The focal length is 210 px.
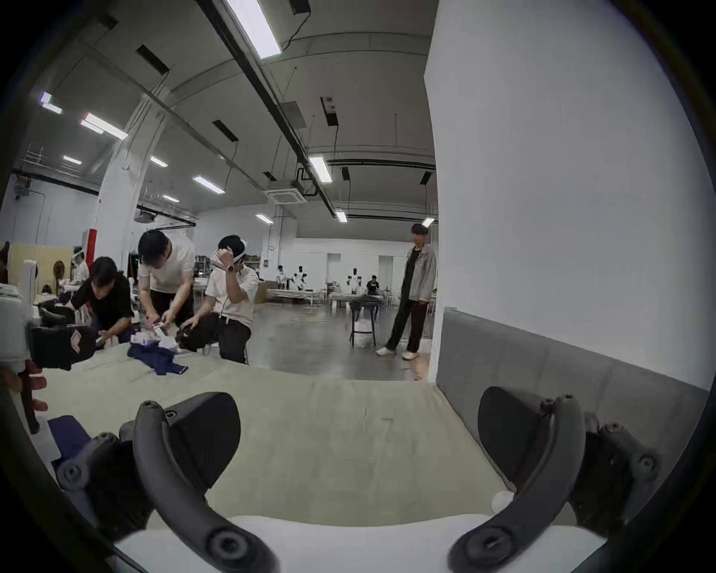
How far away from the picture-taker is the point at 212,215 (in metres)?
9.140

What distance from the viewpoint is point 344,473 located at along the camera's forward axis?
394 mm

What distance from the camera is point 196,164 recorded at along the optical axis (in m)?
5.689

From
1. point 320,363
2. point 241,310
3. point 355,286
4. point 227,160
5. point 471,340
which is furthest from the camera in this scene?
point 355,286

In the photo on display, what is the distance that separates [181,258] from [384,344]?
3.001 metres

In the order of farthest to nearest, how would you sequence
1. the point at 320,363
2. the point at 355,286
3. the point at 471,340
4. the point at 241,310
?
the point at 355,286, the point at 320,363, the point at 241,310, the point at 471,340

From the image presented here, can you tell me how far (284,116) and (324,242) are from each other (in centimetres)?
598.7

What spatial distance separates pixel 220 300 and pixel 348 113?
5.577 m

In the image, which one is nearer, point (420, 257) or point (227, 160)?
point (420, 257)

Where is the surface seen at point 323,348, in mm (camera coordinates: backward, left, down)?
(-2953, 502, 890)

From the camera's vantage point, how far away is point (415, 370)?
7.333 feet

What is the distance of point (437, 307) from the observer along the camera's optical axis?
1.391 m

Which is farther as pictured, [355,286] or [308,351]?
[355,286]

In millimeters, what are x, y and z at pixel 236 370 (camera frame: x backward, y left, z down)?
(-915, 617, 424)

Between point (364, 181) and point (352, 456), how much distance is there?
9211mm

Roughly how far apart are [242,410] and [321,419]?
28.6 cm

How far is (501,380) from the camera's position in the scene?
44.5 centimetres

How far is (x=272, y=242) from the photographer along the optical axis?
8.814m

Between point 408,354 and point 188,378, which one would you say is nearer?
point 188,378

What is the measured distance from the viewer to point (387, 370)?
2.234 metres

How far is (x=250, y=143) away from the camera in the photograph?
531.2 cm

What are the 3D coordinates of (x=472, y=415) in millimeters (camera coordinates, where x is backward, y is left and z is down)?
(-549, -376, 419)

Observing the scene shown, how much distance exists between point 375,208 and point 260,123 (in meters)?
6.283
